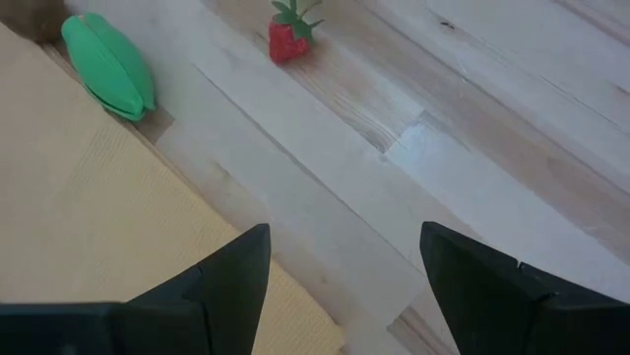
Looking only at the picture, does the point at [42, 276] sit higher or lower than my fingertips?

lower

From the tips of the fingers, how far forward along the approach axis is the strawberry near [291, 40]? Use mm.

152 mm

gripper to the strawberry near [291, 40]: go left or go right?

left

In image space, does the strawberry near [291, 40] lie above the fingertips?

yes

